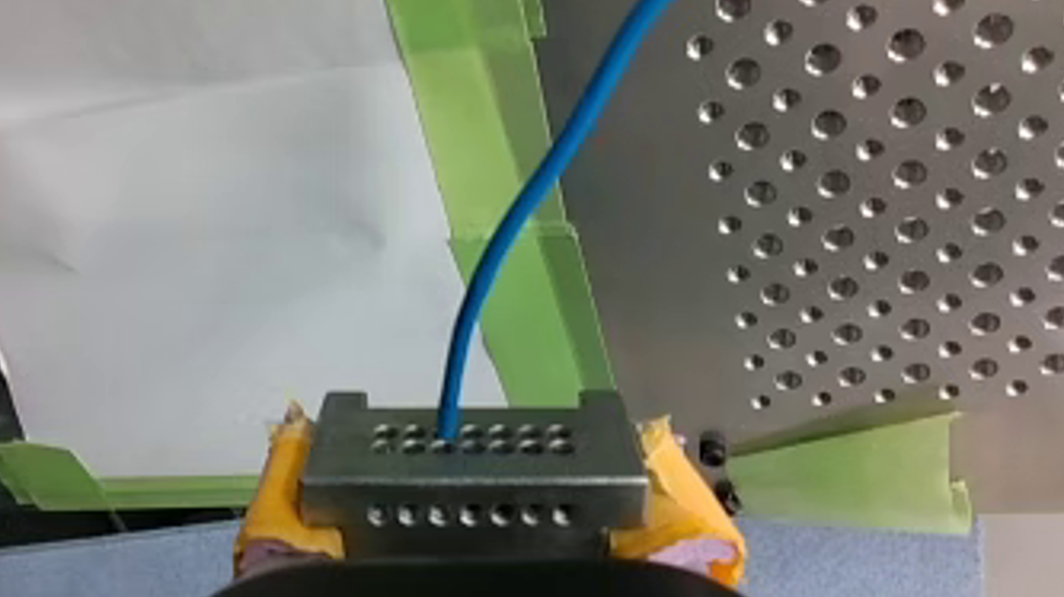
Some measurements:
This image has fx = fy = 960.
The green tape strip located at (861, 480), length end to end? Measure in inches. Tell me briefly. -> The longest measurement of the green tape strip located at (861, 480) is around 2.9 inches.
